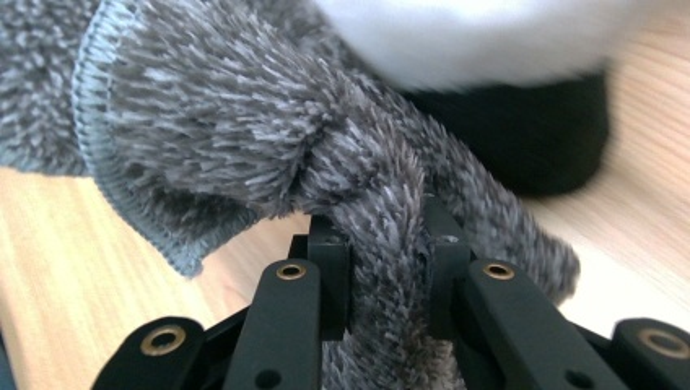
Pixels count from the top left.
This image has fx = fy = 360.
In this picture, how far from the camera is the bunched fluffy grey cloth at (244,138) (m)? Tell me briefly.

About 0.074 metres.

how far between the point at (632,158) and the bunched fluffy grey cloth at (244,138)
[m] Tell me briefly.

Roughly 0.148 metres in a straight line.

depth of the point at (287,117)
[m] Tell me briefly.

It's about 0.073 metres away.

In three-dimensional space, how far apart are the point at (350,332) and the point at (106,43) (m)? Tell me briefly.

roughly 0.082 metres

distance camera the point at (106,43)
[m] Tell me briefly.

The depth is 0.072 metres.

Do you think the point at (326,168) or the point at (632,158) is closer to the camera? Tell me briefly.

The point at (326,168), by the look of it.

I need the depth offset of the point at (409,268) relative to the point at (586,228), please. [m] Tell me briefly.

Estimated -0.059 metres.

